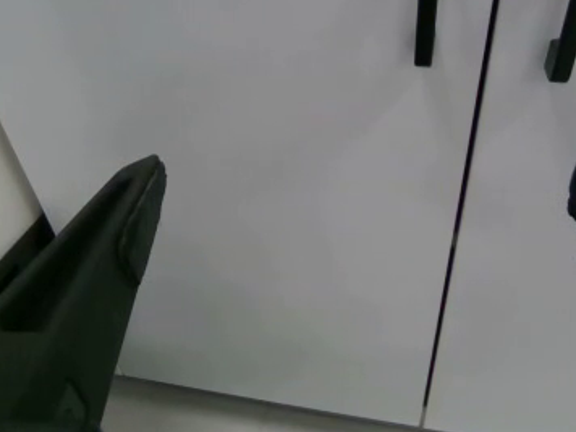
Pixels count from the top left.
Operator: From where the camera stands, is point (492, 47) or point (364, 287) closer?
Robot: point (492, 47)
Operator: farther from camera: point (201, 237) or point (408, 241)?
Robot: point (201, 237)
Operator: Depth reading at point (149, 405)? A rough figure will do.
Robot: 74 cm
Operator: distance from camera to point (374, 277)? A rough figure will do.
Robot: 47 cm
